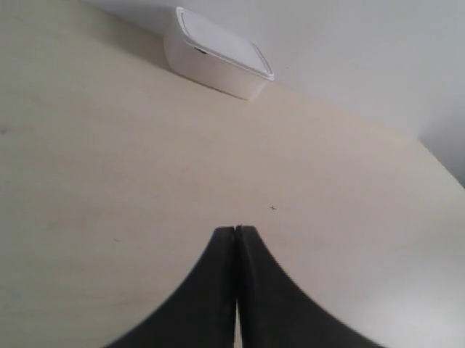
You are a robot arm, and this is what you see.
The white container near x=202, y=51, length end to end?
18.9 centimetres.
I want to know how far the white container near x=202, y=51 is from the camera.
54.6 centimetres.
